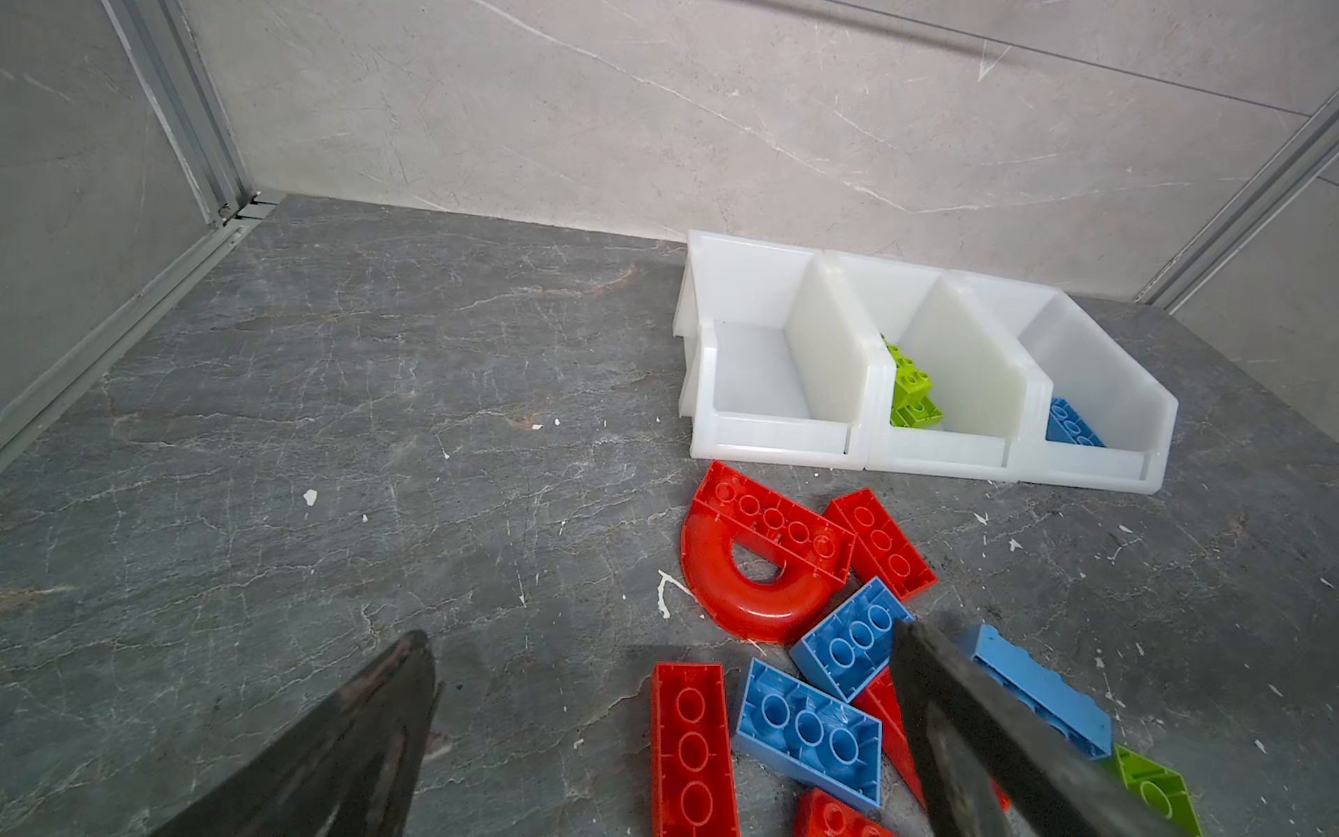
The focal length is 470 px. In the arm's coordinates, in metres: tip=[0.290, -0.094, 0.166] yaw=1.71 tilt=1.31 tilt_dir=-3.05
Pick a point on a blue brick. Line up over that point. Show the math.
Blue brick: at (1062, 707)
Where the gripper would land: (604, 819)
Error right in the image ≈ 0.215 m
Error up in the image ≈ 0.037 m
Image right, in the arm's axes = (cos(yaw), sin(yaw)) = (cos(1.71), sin(1.71)) = (-0.139, 0.990)
Image up, in the arm's axes = (-sin(yaw), cos(yaw)) = (-0.990, -0.139)
Move = error right · image right + error up · image up = 0.215 · (-0.139, 0.990) + 0.037 · (-0.990, -0.139) = (-0.067, 0.208) m
Goal = tip + move = (0.290, -0.094) + (-0.067, 0.208) = (0.223, 0.114) m
Length of the move = √((-0.067)² + 0.208²) = 0.219 m
Lined up already (within 0.02 m)? 0.219 ≥ 0.02, so no
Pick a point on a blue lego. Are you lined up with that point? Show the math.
Blue lego: at (806, 734)
Where the gripper would land: (604, 819)
Error right in the image ≈ 0.089 m
Error up in the image ≈ 0.027 m
Image right, in the arm's axes = (cos(yaw), sin(yaw)) = (cos(1.71), sin(1.71)) = (-0.139, 0.990)
Image up, in the arm's axes = (-sin(yaw), cos(yaw)) = (-0.990, -0.139)
Move = error right · image right + error up · image up = 0.089 · (-0.139, 0.990) + 0.027 · (-0.990, -0.139) = (-0.039, 0.084) m
Goal = tip + move = (0.290, -0.094) + (-0.039, 0.084) = (0.251, -0.010) m
Length of the move = √((-0.039)² + 0.084²) = 0.093 m
Lined up (within 0.02 m)? 0.093 ≥ 0.02, so no
